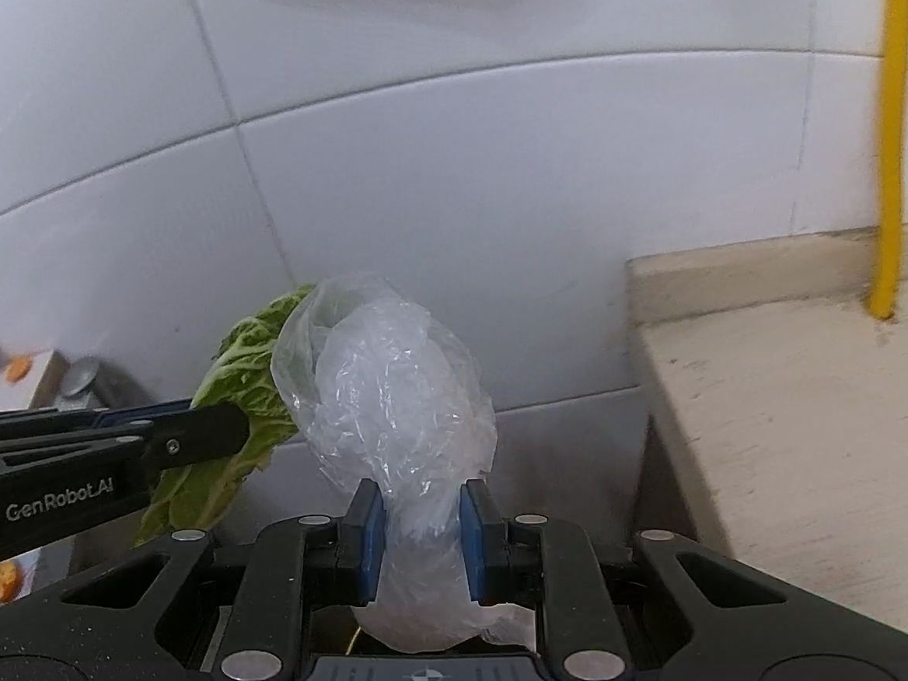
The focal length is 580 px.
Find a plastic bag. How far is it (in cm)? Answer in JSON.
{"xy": [378, 386], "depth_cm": 14.8}
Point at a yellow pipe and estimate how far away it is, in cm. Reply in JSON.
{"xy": [892, 103], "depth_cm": 24.7}
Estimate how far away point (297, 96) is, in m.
0.27
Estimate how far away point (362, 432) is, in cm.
14.6
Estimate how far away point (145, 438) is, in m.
0.17
